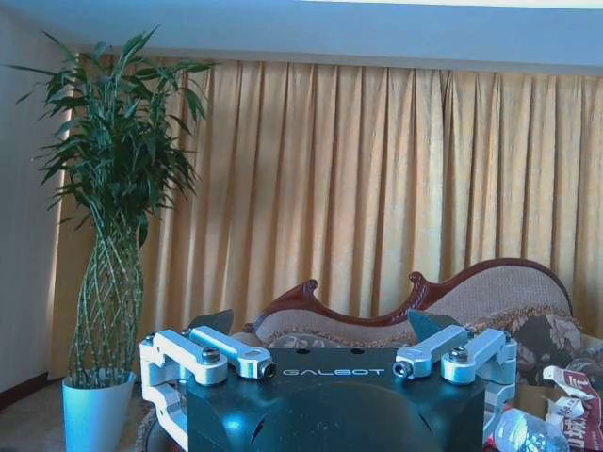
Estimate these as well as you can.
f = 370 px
Between the surface at (275, 103) and the surface at (426, 295), the one more in the foreground is the surface at (426, 295).
The surface at (300, 230) is at a depth of 253 cm.
Of the surface at (496, 229) and the surface at (116, 429), the one nearer the lens is the surface at (116, 429).
The surface at (442, 56) lies at roughly 226 cm from the camera.
From the lens, the surface at (579, 241) is about 249 cm away.
The straight-line distance between the surface at (579, 241) and the surface at (496, 229) is 57 cm.
